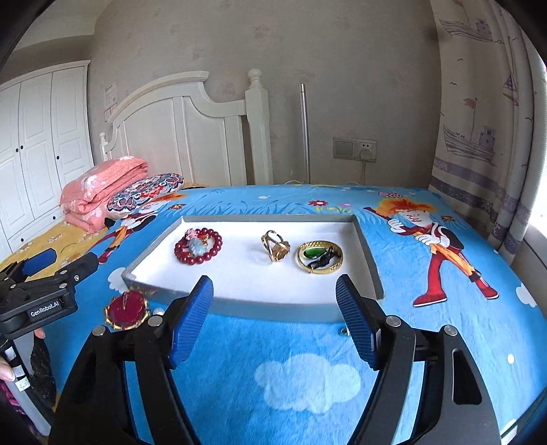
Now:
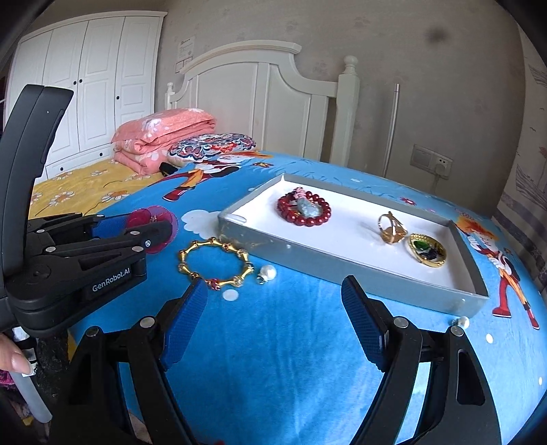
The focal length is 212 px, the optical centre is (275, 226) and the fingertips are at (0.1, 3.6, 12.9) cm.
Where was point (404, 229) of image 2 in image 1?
[283, 244]
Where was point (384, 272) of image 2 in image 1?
[250, 301]
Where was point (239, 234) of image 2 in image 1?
[137, 288]
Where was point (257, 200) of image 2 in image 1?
[158, 250]
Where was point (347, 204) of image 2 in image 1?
[239, 230]
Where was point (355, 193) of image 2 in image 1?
[246, 217]
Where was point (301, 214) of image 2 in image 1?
[191, 254]
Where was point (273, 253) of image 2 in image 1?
[166, 297]
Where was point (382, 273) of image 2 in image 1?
[249, 303]
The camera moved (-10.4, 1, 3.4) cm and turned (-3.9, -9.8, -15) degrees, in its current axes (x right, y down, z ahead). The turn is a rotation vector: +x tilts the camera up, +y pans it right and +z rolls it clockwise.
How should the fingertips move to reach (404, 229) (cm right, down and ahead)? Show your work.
Same point in image 1: (283, 244)
Lens distortion: too large to triangulate
Depth by eye ≈ 22.3 cm
Right of the camera ≈ 15.8 cm
Down from the camera ≈ 0.3 cm
From the fingertips = (right, down, depth) − fingertips = (15.8, 0.3, 22.3) − (0.1, 3.6, 12.9) = (15.7, -3.3, 9.4) cm
If I closed now, would that point be between the fingertips? no
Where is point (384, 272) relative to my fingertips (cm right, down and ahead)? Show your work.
Same point in image 1: (250, 301)
Lens distortion: too large to triangulate
Depth by eye ≈ 15.1 cm
Right of the camera ≈ 8.8 cm
Down from the camera ≈ 3.7 cm
From the fingertips = (right, down, depth) − fingertips = (8.8, 3.7, 15.1) − (0.1, 3.6, 12.9) = (8.7, 0.1, 2.2) cm
If I closed now, would that point be between the fingertips? no
